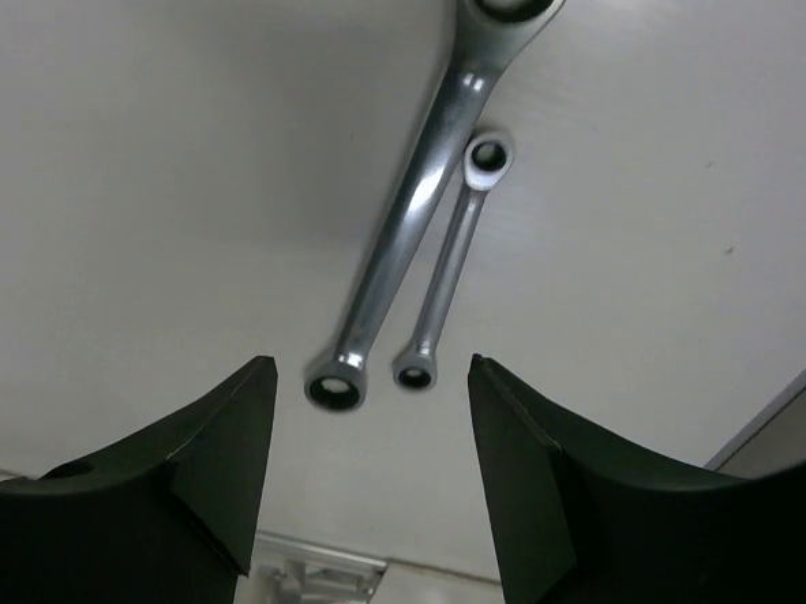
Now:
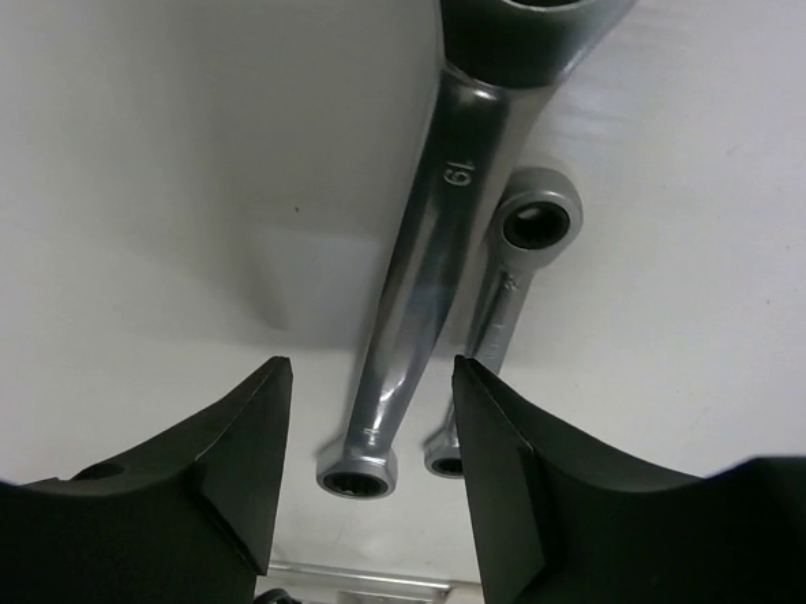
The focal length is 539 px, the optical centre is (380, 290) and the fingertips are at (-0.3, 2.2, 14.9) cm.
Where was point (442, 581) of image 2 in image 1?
[380, 558]
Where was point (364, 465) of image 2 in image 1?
[346, 369]
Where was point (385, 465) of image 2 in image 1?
[363, 373]
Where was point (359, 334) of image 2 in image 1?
[363, 242]
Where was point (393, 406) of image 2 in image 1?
[376, 319]
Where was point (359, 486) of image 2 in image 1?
[336, 396]
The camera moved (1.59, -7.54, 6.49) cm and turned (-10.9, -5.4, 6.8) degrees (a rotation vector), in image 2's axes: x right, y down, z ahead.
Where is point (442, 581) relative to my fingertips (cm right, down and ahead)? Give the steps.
Same point in image 1: (380, 558)
Lens distortion: small
Without the rotation = (380, 558) rotated by (10.9, 5.4, -6.8) degrees = (453, 437)
Parallax in y = 437 - 581 = -144 px
Pixels from centre = 437 - 290 = 147 px
Depth = (focal length * move down - pixels from centre * move ahead) / parallax = (539 * (-7.54) - 147 * 6.49) / (-144) = (-4064.06 - 954.03) / (-144) = -5018.09 / (-144) = 34.8 cm
Right of the camera: about 4.0 cm
Down from the camera: about 19.0 cm
Offset = (right, down, depth) - fingertips = (4.0, 19.0, 34.8) - (-0.3, 2.2, 14.9) = (4.3, 16.8, 19.9) cm
Between the fingers? no
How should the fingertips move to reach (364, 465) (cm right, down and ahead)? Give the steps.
Same point in image 1: (346, 369)
Lens distortion: small
Without the rotation = (346, 369) rotated by (10.9, 5.4, -6.8) degrees = (400, 266)
Parallax in y = 266 - 465 = -199 px
Pixels from centre = 266 - 290 = -24 px
Depth = (focal length * move down - pixels from centre * move ahead) / parallax = (539 * (-7.54) - (-24) * 6.49) / (-199) = (-4064.06 - (-155.76)) / (-199) = -3908.3 / (-199) = 19.6 cm
Right of the camera = (x - centre x) * depth / focal length = (364 - 380) * 19.6 / 539 = -0.6 cm
Down from the camera = (y - centre y) * depth / focal length = (465 - 290) * 19.6 / 539 = 6.4 cm
Offset = (right, down, depth) - fingertips = (-0.6, 6.4, 19.6) - (-0.3, 2.2, 14.9) = (-0.3, 4.2, 4.7) cm
Between the fingers? no
